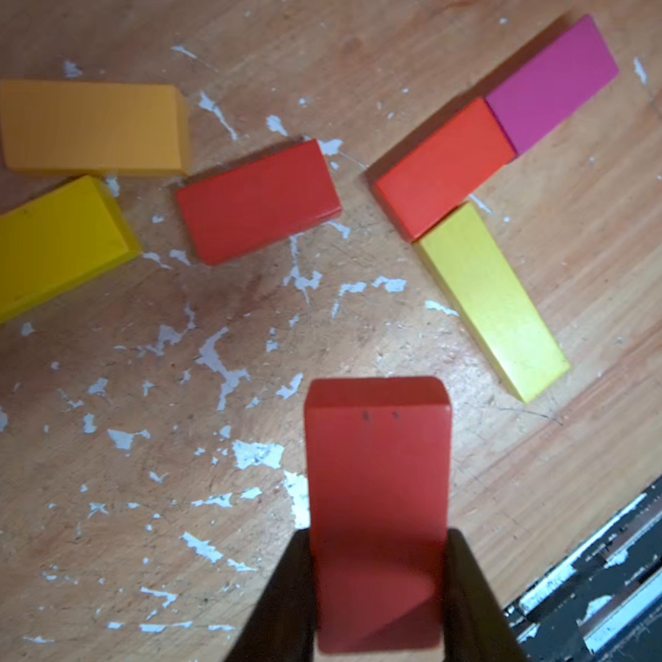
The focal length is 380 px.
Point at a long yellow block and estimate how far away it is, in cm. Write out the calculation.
Pixel: (493, 303)
Edge pixels: (440, 221), (549, 386)
Size in pixels = sqrt((549 - 440)**2 + (386 - 221)**2) = 198 px
Actual size ~ 8.8 cm
Depth = focal length * actual size / size in pixels = 380 * 8.8 / 198 = 16.9 cm
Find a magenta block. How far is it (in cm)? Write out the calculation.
Pixel: (549, 83)
Edge pixels: (501, 127), (605, 43)
Size in pixels = sqrt((605 - 501)**2 + (127 - 43)**2) = 134 px
Actual size ~ 6.0 cm
Depth = focal length * actual size / size in pixels = 380 * 6.0 / 134 = 17.0 cm
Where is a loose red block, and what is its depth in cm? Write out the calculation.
Pixel: (259, 201)
Edge pixels: (185, 228), (330, 173)
Size in pixels = sqrt((330 - 185)**2 + (228 - 173)**2) = 155 px
Actual size ~ 6.1 cm
Depth = focal length * actual size / size in pixels = 380 * 6.1 / 155 = 15.0 cm
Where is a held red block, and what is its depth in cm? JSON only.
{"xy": [377, 510], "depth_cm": 8.1}
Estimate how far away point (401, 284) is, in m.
0.181
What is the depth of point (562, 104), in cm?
17.0
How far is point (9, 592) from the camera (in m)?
0.167
